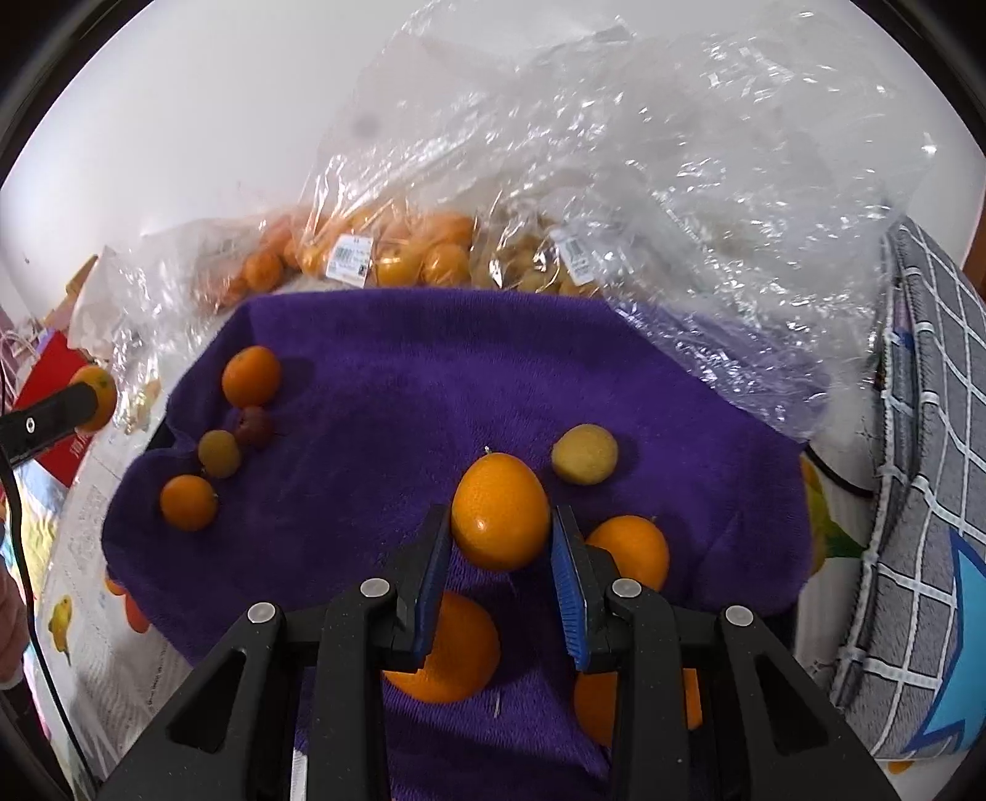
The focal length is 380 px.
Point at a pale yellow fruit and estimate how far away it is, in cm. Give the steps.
Pixel: (584, 453)
Edge pixels: (550, 454), (619, 454)
Size in pixels = 619 - 550 = 69 px
Real size: about 2.7 cm
Depth = focal length * real size / size in pixels = 380 * 2.7 / 69 = 14.9 cm
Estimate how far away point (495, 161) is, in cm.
22.0
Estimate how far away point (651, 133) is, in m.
0.145
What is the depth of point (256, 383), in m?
0.187
